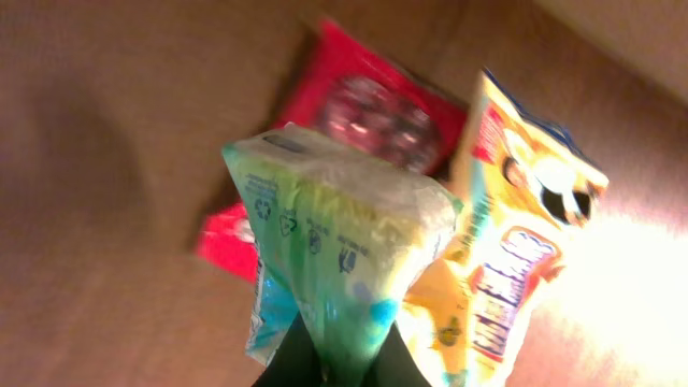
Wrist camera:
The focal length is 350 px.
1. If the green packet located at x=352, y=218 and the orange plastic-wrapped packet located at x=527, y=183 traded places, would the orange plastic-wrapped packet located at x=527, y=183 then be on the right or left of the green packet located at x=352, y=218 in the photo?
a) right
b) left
b
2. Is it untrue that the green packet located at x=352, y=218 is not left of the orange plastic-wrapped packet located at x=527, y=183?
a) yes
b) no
a
